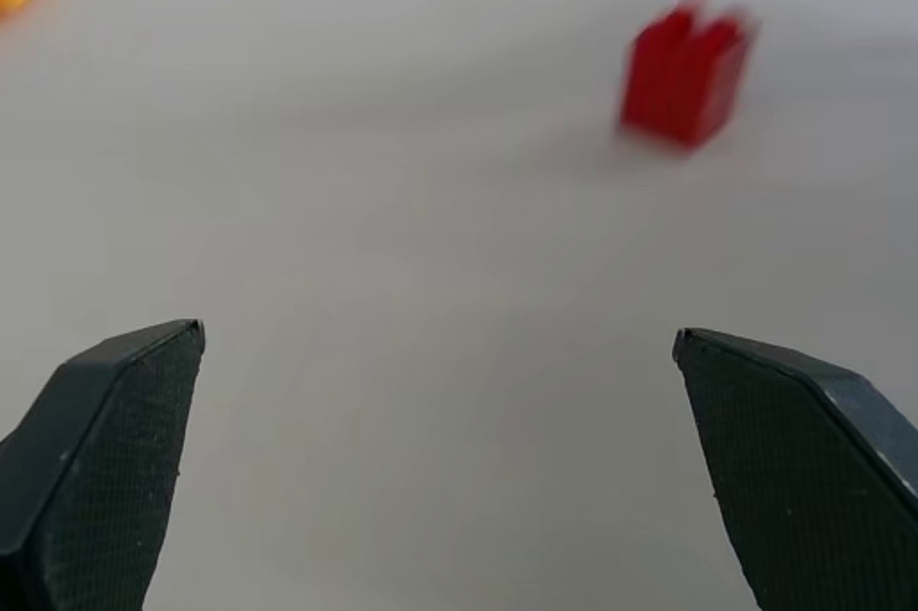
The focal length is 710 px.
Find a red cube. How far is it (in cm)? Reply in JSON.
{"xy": [687, 63], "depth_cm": 25.6}
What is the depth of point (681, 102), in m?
0.26
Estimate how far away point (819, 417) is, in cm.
7.1
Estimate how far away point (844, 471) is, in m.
0.07
